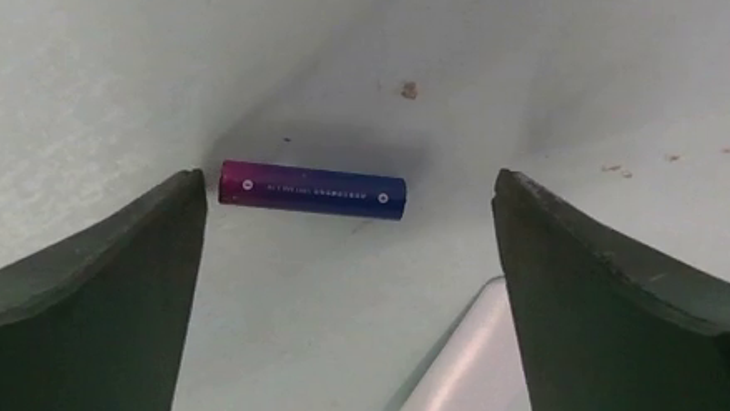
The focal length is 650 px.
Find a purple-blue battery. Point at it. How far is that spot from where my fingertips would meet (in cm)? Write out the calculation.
Where the fingertips would meet: at (347, 183), depth ≈ 14.9 cm
Purple-blue battery: at (248, 183), depth ≈ 14.8 cm
Forward = object depth − fingertip depth = 14.8 − 14.9 = -0.1 cm
Right of the fingertips ≈ -2.3 cm
Down from the fingertips ≈ 0.0 cm
Total distance = √(forward² + right² + down²) = √((-0.1)² + (-2.3)² + 0.0²) = 2.3 cm
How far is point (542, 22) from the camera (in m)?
0.15
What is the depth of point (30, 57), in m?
0.14
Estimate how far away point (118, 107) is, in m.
0.15
